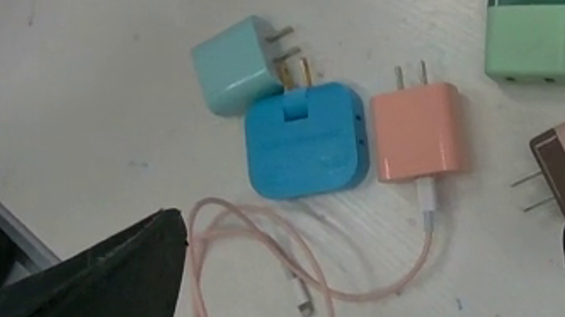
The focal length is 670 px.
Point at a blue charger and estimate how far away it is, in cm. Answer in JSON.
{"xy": [307, 149], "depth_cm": 34.6}
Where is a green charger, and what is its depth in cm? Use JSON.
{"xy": [533, 16], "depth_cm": 29.8}
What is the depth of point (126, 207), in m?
0.41
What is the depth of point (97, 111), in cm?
42.5
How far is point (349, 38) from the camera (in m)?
0.36
